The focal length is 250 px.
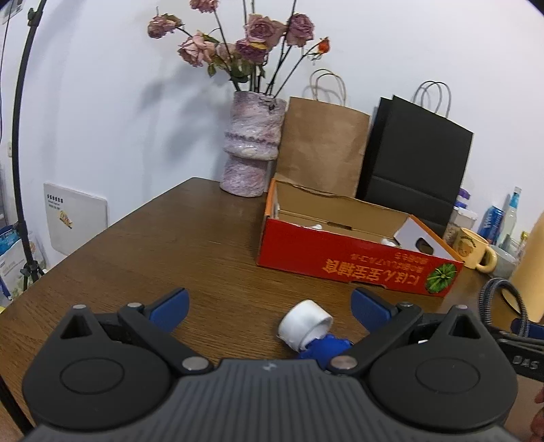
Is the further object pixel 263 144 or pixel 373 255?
pixel 263 144

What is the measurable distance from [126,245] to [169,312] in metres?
0.242

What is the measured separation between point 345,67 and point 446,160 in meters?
0.351

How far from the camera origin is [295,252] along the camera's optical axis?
1.051 ft

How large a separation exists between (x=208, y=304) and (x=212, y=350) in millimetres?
59

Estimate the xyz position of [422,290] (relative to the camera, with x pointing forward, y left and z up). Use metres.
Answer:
(0.340, -0.240, -0.100)

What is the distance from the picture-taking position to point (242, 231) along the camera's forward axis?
42.2 cm

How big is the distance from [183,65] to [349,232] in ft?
2.068

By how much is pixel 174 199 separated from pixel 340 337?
409 millimetres

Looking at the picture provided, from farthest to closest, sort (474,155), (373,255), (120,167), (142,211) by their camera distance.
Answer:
1. (120,167)
2. (474,155)
3. (142,211)
4. (373,255)

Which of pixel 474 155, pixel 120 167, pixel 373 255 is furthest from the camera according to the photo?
pixel 120 167

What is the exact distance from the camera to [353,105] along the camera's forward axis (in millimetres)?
584

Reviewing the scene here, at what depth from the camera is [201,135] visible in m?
0.660

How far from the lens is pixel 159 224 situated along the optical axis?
1.238 ft

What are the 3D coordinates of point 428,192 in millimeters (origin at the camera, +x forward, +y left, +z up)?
(531, -386, 84)

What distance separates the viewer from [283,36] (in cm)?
39.5

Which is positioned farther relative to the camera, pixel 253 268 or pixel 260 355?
pixel 253 268

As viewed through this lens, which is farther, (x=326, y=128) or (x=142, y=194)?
(x=142, y=194)

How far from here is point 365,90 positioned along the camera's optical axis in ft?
1.849

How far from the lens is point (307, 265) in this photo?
1.078 ft

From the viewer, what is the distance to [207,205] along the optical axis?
1.622ft

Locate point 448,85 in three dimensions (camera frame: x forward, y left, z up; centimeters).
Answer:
(51.3, -51.3, 40.8)

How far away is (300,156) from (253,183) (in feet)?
0.427
